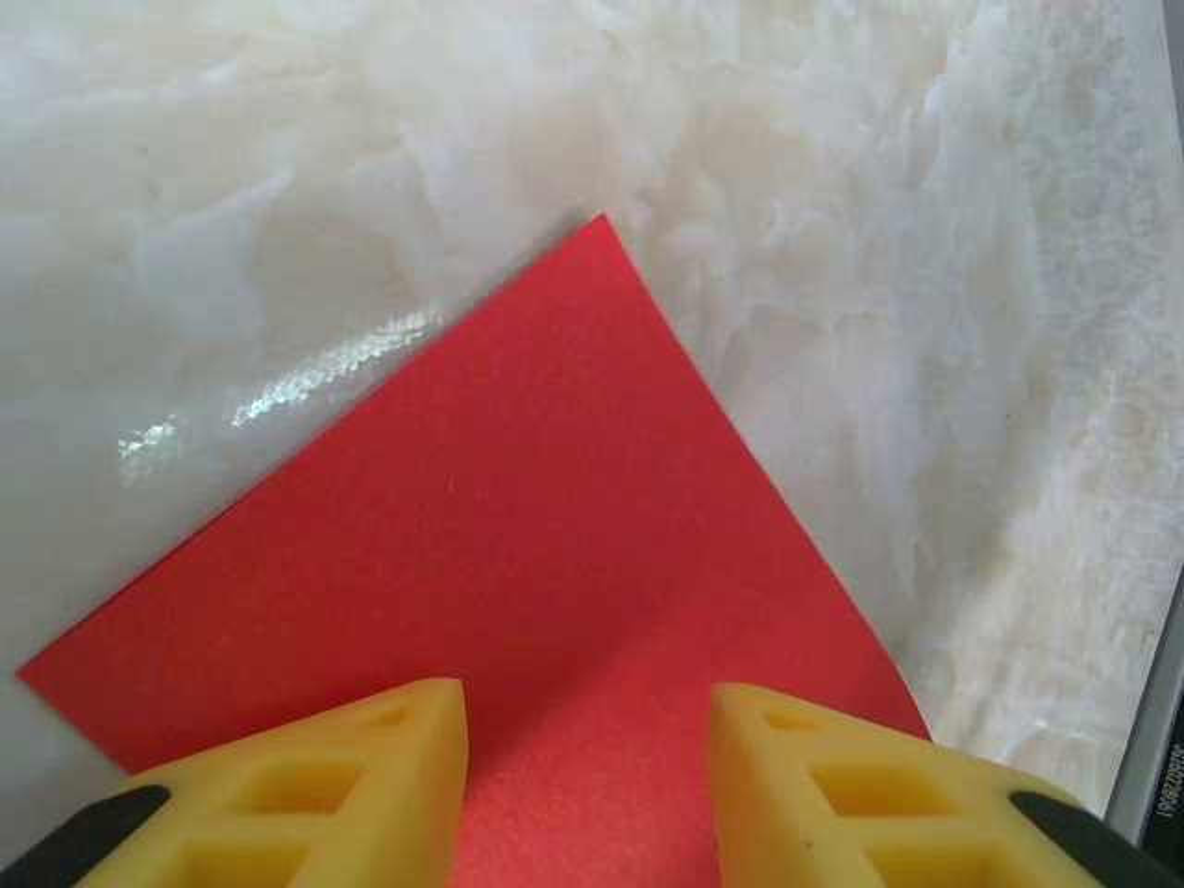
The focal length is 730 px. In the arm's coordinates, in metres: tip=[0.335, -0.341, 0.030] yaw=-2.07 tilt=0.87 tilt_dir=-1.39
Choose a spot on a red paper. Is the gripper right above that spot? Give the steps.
Red paper: at (541, 518)
Where the gripper would land: (515, 691)
Gap right in the image ~ 0.004 m
Gap up in the image ~ 0.025 m
Image right, in the arm's axes = (cos(yaw), sin(yaw)) = (cos(-2.07), sin(-2.07)) = (-0.479, -0.878)
Image up, in the arm's axes = (-sin(yaw), cos(yaw)) = (0.878, -0.479)
Move = gap right * image right + gap up * image up = 0.004 * (-0.479, -0.878) + 0.025 * (0.878, -0.479) = (0.020, -0.015) m
New position = tip + move = (0.335, -0.341) + (0.020, -0.015) = (0.355, -0.356) m
Distance to move = sqrt(0.020**2 + (-0.015)**2) = 0.025 m
Lined up (within 0.02 m)? 0.025 >= 0.02, so no
